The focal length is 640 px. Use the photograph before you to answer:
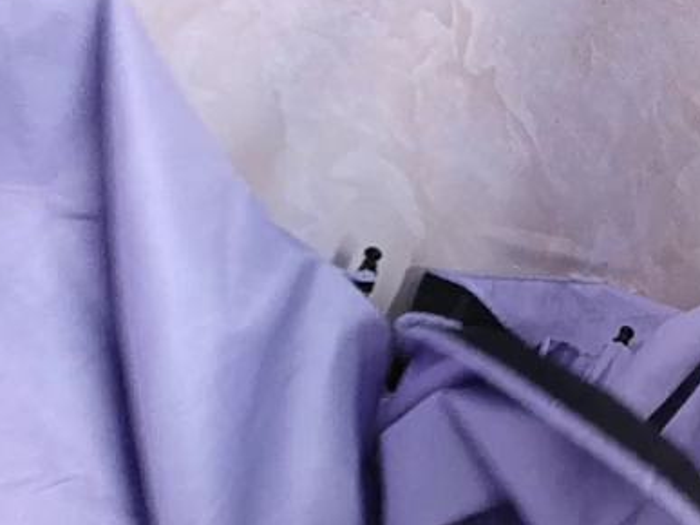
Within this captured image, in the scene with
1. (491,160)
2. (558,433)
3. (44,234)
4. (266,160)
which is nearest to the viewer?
(558,433)

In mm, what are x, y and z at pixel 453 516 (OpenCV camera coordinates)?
(17, 43, 101)

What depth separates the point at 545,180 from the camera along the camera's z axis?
17.2 cm

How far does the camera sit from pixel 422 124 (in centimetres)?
16.3

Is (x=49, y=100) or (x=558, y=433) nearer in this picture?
(x=558, y=433)

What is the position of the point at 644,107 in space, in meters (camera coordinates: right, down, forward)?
(0.099, -0.055, 0.200)

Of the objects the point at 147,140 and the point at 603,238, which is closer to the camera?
the point at 147,140

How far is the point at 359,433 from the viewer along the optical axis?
11.4 cm

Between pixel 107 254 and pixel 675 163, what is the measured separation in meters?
0.178

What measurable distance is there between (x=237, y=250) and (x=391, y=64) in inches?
3.04

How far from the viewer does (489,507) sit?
101 millimetres

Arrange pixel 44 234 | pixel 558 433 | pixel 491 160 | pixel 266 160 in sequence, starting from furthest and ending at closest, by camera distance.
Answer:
1. pixel 491 160
2. pixel 266 160
3. pixel 44 234
4. pixel 558 433

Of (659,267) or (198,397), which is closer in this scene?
(198,397)

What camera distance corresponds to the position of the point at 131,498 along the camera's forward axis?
104 millimetres

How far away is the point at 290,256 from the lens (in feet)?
0.403

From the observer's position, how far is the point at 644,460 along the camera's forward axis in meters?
0.077

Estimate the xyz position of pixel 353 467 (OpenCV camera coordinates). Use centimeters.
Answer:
(0.0, 3.6, 11.0)

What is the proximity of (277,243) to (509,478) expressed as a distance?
6.1 centimetres

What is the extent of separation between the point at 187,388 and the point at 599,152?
144mm

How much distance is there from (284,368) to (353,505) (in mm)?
27

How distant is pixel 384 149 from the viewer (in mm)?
157

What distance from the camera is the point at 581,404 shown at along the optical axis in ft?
0.284

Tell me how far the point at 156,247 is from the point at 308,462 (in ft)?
0.146
